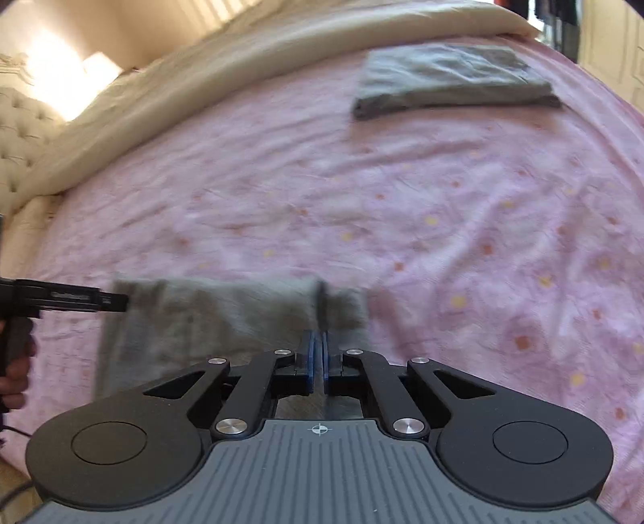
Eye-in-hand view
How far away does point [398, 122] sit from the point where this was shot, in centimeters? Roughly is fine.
About 36 centimeters.

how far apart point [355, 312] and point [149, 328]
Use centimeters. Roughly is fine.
19 centimeters or so.

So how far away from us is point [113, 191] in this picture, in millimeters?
Its depth is about 574 millimeters.

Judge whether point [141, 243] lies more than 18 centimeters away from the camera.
yes

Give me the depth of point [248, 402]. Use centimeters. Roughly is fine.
The camera is 7 centimeters from point [248, 402].

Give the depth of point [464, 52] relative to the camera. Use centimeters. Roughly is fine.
Estimated at 39 centimeters.

